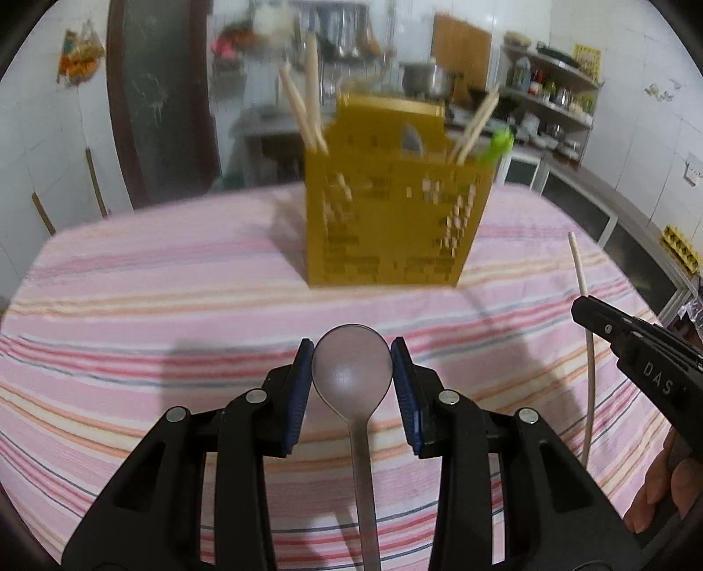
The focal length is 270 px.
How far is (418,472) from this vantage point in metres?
0.14

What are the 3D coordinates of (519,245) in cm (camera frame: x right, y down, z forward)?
(23.5, -4.8, 32.7)

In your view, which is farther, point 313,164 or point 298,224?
point 298,224

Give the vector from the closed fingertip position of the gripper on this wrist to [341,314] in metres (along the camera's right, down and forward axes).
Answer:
(-0.008, -0.006, 0.099)

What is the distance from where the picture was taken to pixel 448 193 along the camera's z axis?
198 mm

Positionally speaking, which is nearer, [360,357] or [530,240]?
[360,357]

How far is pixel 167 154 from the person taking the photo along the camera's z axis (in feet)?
3.82

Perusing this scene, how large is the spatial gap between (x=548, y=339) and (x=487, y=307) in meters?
0.08

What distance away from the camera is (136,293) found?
219mm

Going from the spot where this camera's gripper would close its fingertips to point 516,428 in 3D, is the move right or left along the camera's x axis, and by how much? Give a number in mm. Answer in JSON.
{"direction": "right", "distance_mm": 47}

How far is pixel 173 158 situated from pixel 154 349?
60.02 inches

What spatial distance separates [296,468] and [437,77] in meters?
1.32

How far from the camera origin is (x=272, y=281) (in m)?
0.25

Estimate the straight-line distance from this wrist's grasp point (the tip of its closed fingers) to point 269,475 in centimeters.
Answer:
10.1

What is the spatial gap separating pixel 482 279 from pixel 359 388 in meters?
0.22

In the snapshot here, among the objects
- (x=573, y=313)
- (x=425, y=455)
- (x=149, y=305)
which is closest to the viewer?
(x=425, y=455)

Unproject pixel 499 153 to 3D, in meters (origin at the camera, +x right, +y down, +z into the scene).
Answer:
(0.115, -0.099, 0.173)

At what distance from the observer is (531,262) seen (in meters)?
0.30

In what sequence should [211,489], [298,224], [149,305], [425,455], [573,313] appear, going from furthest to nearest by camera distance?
[298,224]
[149,305]
[573,313]
[211,489]
[425,455]

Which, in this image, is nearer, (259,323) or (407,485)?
(407,485)

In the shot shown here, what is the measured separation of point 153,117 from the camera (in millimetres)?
986

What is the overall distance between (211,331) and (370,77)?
1464 millimetres

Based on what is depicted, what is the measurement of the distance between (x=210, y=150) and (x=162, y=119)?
0.37 metres

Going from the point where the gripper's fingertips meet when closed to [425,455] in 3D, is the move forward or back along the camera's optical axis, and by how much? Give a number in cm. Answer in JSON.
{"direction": "back", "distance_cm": 6.8}

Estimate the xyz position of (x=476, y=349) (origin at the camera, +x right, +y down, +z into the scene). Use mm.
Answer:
(105, 59, 207)

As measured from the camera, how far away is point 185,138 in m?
1.14

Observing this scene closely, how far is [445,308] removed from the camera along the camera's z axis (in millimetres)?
240
